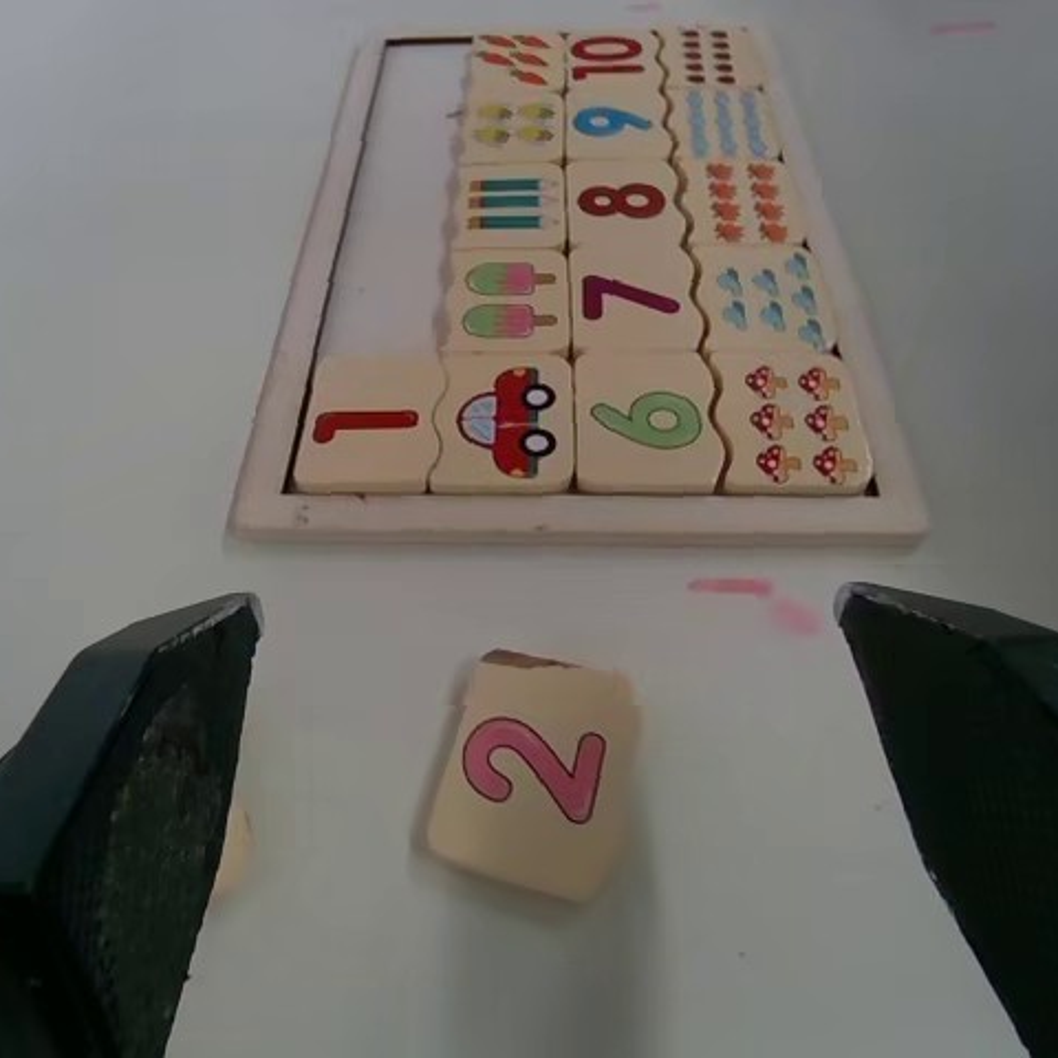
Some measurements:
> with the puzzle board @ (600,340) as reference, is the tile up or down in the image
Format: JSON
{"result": "down"}
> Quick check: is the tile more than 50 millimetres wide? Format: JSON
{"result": false}
